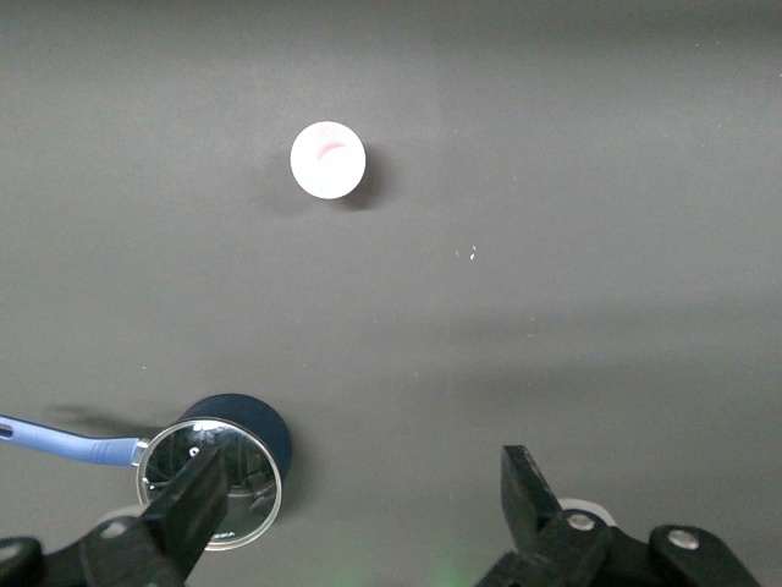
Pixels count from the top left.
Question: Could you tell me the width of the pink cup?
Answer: 3.0 inches or so.

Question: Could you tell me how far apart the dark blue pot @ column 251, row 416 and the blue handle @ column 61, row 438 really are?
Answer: They're about 8.6 inches apart.

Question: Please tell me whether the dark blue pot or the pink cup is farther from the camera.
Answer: The more distant is the dark blue pot.

